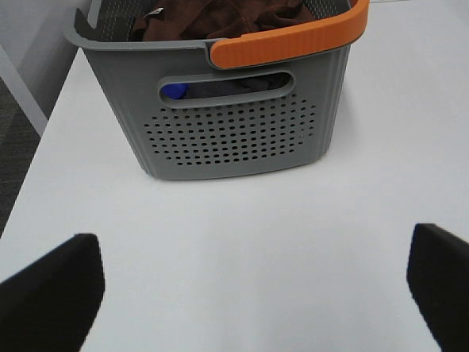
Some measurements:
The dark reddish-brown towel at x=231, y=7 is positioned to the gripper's left.
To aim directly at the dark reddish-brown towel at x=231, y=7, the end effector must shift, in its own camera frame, up.
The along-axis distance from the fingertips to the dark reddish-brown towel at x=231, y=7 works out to 41.9 centimetres.
